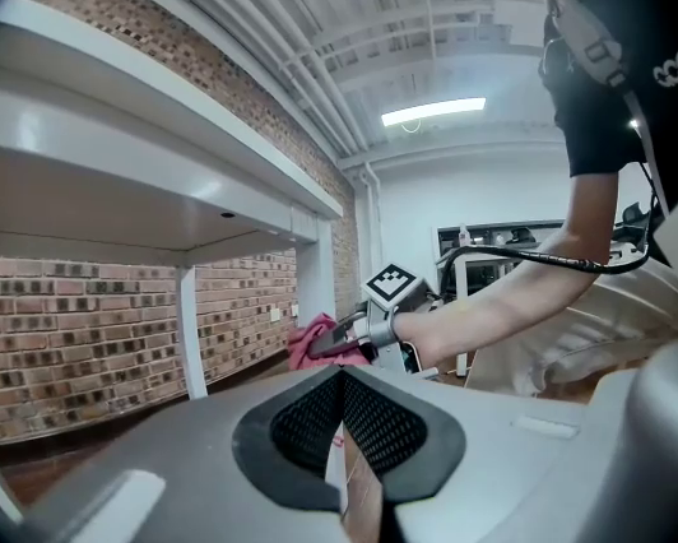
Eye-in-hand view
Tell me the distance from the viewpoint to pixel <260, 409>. Around 0.06 m
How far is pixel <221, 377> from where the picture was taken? Around 0.92 m
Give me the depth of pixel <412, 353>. Around 0.20 m
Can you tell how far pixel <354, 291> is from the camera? Around 3.12 m
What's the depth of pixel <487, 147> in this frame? Around 2.13 m
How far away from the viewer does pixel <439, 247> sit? Around 2.84 m
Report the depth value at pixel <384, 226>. Around 3.18 m
